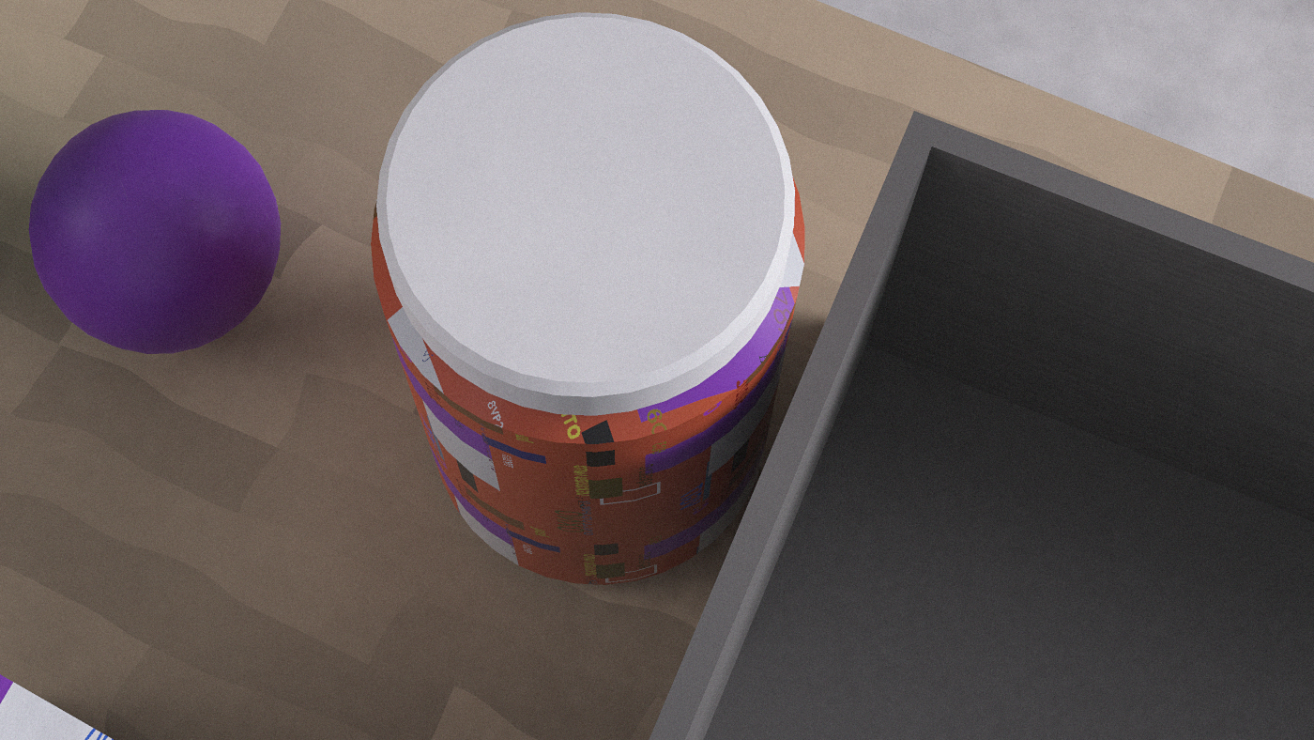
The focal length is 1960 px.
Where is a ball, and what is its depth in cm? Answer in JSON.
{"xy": [155, 231], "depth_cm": 45.0}
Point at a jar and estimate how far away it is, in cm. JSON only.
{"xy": [590, 288], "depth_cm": 35.2}
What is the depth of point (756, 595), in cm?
42.4
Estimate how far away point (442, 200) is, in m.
0.357
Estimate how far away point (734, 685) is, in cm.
47.1
